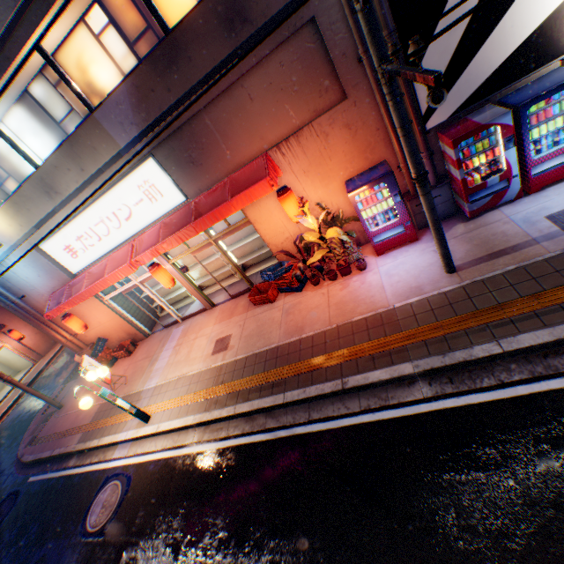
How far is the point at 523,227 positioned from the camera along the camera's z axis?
596 centimetres

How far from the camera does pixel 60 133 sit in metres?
8.45

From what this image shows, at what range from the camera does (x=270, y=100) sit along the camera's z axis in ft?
22.3

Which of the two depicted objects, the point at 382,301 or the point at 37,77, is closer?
the point at 382,301

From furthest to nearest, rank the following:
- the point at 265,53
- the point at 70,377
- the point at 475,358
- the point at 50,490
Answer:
the point at 70,377 > the point at 50,490 > the point at 265,53 > the point at 475,358

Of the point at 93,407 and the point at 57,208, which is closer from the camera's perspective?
the point at 57,208

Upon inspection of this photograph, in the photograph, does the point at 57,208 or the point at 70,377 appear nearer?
the point at 57,208

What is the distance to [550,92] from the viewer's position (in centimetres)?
530

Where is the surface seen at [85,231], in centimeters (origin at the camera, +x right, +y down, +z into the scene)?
(-671, -173, 961)

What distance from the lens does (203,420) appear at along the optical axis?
7.05 meters

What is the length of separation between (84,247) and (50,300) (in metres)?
2.98

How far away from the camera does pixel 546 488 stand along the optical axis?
3385 millimetres

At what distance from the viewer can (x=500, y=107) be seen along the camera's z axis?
6.08 m

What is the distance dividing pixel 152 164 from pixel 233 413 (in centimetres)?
703

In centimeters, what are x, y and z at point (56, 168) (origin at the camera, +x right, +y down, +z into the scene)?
(-644, -324, 806)

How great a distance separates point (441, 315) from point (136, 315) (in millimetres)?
11918

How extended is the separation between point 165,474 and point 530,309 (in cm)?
835

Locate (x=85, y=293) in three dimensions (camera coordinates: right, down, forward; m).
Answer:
(-6.81, 0.38, 9.75)

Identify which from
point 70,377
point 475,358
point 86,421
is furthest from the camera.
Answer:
point 70,377

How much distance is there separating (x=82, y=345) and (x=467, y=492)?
14727 mm

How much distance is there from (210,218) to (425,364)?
6.02 metres

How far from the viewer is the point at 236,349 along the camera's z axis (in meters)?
8.42

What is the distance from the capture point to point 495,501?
11.6 ft
